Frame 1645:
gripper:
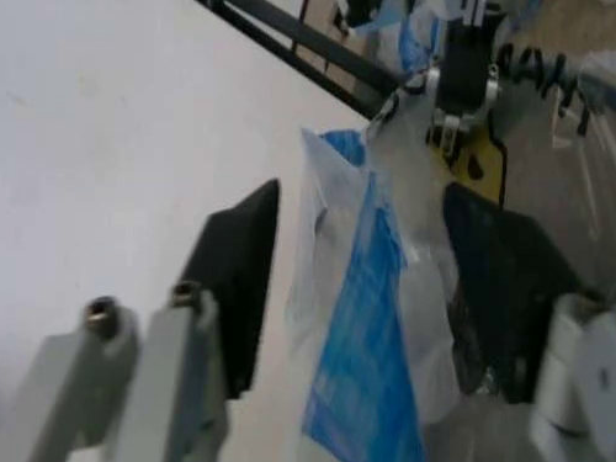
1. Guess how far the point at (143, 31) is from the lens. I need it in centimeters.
59.0cm
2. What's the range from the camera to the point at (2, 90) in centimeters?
49.1cm
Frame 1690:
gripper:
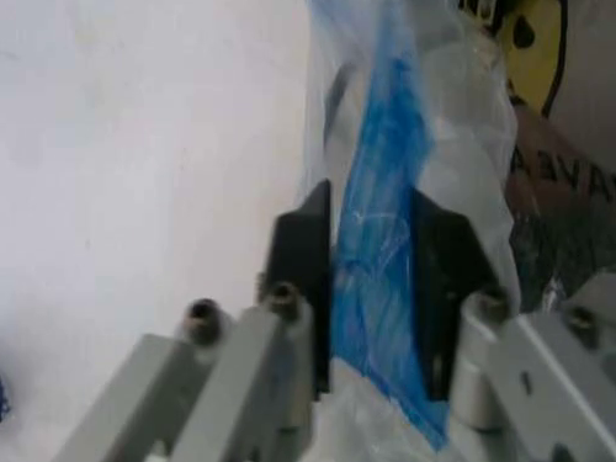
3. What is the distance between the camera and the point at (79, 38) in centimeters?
49.6cm
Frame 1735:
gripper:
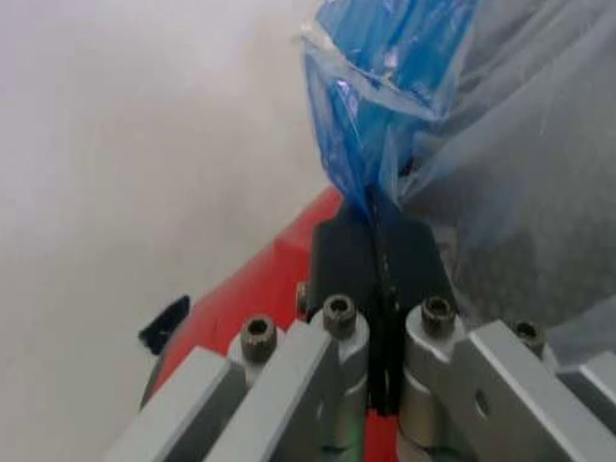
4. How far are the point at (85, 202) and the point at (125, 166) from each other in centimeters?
4.5cm
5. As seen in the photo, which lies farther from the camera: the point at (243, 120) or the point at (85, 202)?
the point at (243, 120)
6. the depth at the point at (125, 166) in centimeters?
41.3cm
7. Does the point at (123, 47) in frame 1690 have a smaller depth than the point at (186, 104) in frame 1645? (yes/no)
yes
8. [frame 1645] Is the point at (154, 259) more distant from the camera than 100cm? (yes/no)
no
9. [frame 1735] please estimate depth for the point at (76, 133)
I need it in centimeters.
37.2cm
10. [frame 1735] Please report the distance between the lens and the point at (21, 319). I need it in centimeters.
38.0cm
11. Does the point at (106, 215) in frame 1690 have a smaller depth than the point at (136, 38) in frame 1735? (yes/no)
no
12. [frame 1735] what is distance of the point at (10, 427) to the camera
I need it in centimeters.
39.8cm
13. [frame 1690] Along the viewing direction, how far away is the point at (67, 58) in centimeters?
48.5cm
